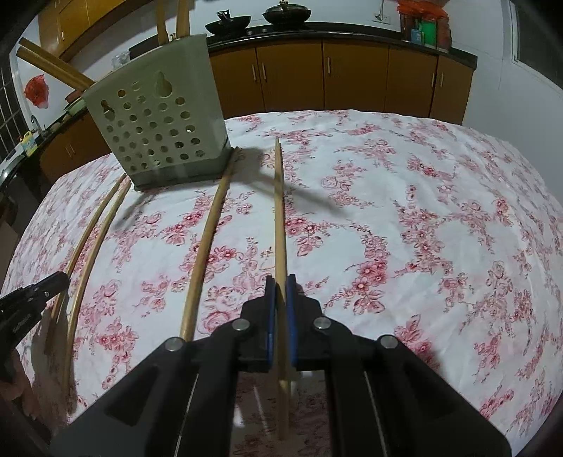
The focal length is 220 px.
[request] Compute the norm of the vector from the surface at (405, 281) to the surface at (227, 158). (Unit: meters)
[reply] 0.203
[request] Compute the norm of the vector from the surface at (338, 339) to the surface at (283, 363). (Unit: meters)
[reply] 0.054
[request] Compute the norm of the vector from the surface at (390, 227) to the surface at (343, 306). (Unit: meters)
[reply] 0.074
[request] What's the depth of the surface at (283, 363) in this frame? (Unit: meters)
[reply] 0.104
